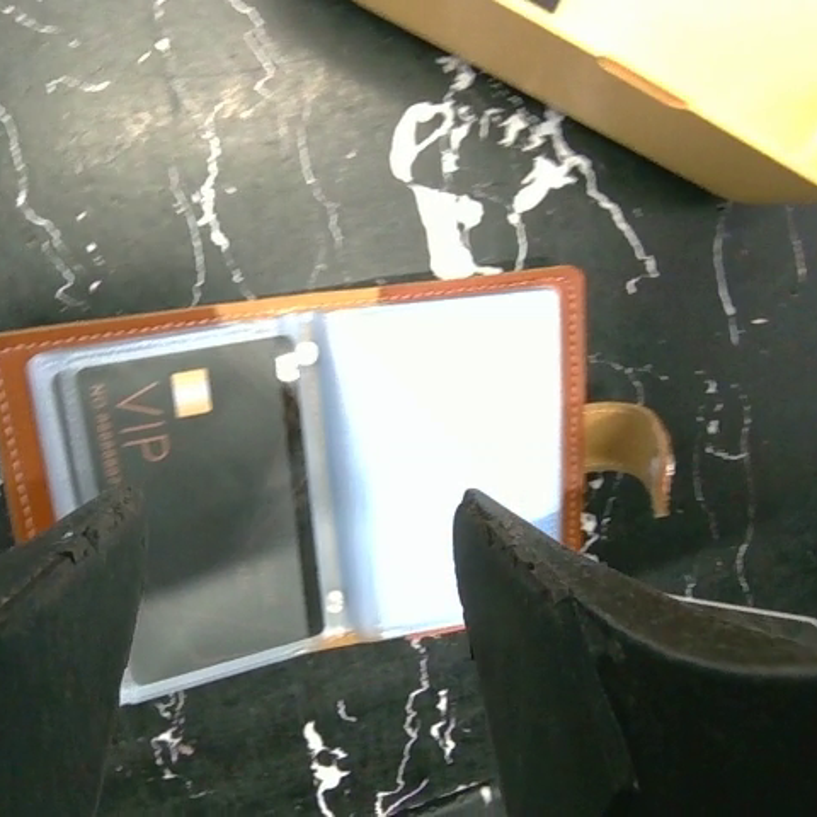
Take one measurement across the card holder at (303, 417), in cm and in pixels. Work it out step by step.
Actual span ≈ 9.7 cm
Edges: (278, 299), (322, 647)
Span in pixels = √((322 − 278)² + (647 − 299)²) = 351 px
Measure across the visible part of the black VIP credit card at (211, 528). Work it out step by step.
Actual span ≈ 8.4 cm
Edges: (182, 352), (234, 658)
Span in pixels = √((234 − 182)² + (658 − 352)²) = 310 px
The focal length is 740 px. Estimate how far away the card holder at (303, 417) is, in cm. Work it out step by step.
Distance = focal length × actual span / span in pixels = 740 × 9.7 / 351 = 20.5 cm
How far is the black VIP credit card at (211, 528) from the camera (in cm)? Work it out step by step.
Distance = focal length × actual span / span in pixels = 740 × 8.4 / 310 = 20.1 cm
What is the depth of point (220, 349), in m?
0.18
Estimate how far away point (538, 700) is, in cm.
9.4
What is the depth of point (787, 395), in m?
0.24
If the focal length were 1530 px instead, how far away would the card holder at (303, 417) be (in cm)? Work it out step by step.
Distance = focal length × actual span / span in pixels = 1530 × 9.7 / 351 = 42.3 cm
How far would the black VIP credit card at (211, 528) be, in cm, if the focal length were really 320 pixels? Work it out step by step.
Distance = focal length × actual span / span in pixels = 320 × 8.4 / 310 = 8.7 cm
